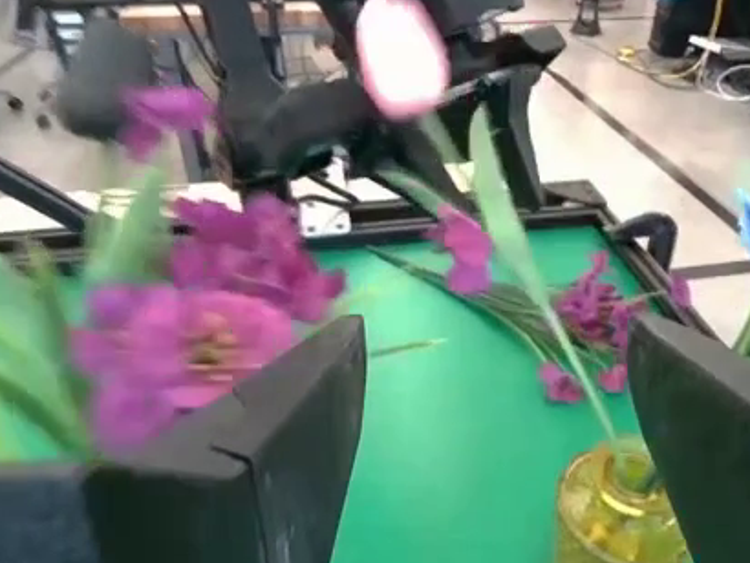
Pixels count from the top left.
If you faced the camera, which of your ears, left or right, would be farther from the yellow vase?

right

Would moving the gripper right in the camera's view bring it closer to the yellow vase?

yes

